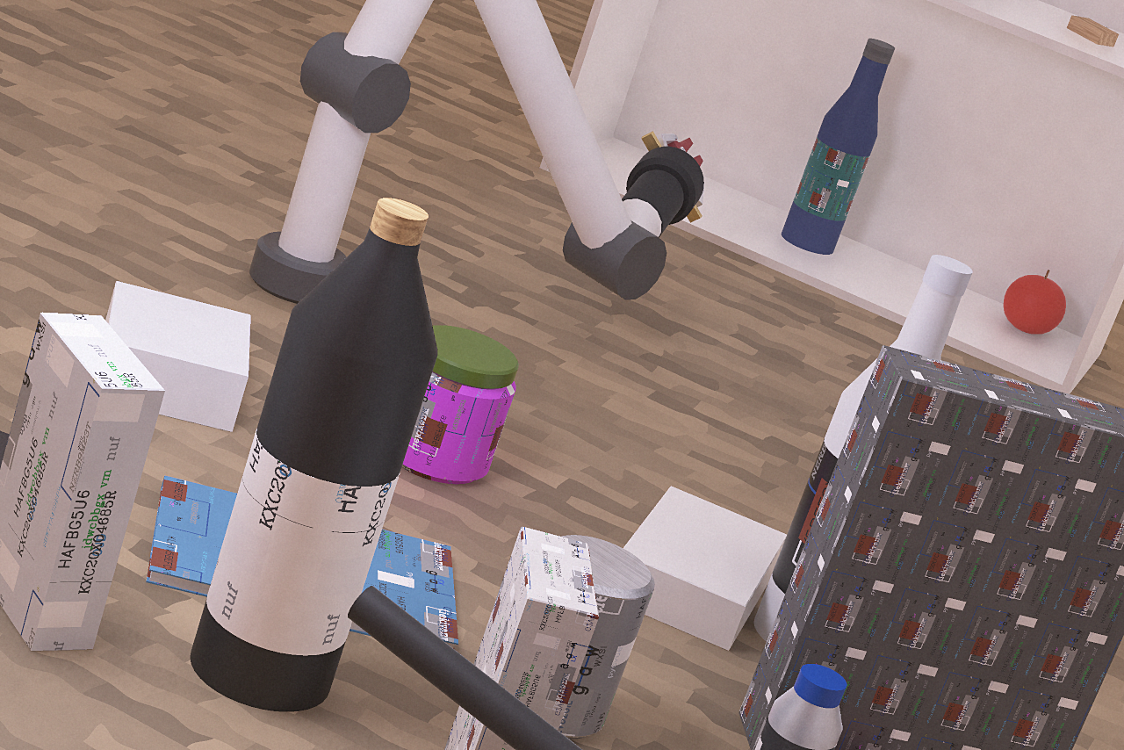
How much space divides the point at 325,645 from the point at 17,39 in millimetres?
1220

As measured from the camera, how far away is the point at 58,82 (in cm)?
243.4

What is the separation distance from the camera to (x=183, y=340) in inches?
72.03

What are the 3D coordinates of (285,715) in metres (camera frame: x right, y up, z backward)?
(-0.165, -0.203, -1.487)

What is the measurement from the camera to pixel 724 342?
2.348m

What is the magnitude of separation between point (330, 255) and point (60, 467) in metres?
0.692

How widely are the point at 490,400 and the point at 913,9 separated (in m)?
1.034

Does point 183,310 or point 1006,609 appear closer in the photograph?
point 1006,609

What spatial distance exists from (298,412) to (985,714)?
514 millimetres

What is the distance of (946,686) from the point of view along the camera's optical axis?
63.57 inches

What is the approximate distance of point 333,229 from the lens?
6.872 ft

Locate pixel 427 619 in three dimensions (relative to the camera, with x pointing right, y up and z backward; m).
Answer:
(-0.088, -0.160, -1.633)

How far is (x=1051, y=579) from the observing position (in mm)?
1591

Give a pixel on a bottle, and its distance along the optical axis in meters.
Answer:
[806, 713], 1.530 meters

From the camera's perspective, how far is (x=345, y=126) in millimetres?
2054

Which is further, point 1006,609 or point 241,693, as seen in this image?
point 1006,609

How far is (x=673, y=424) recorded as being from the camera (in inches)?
83.25

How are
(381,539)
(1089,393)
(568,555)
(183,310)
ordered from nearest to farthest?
(568,555) < (381,539) < (183,310) < (1089,393)
